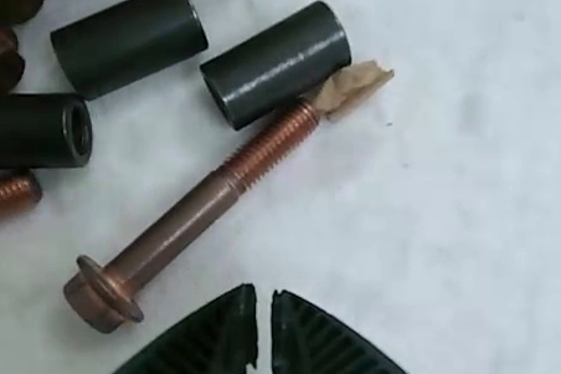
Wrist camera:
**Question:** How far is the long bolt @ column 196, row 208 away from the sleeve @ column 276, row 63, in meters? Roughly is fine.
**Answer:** 0.04

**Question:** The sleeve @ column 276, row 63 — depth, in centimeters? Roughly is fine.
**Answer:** 14

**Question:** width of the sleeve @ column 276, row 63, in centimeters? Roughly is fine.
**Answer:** 2

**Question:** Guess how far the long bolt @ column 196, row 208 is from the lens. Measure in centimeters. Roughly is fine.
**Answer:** 14

